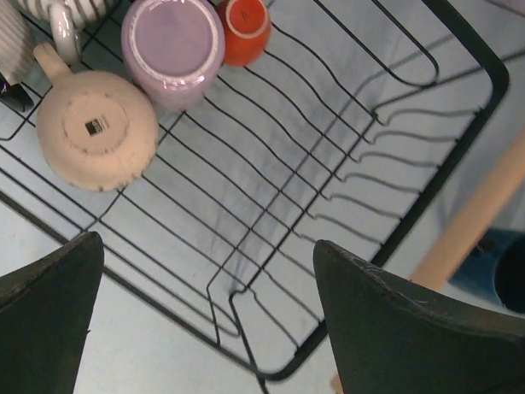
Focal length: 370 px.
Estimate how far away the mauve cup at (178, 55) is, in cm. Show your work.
Real span ~ 7.9 cm
Edges: (124, 55), (223, 55)
Span in the image = 223 - 124 = 99 px
Distance from the camera = focal length * real span / span in the image = 370 * 7.9 / 99 = 29.5 cm
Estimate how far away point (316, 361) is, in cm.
44.7
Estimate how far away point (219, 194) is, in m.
0.406
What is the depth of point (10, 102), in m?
0.322
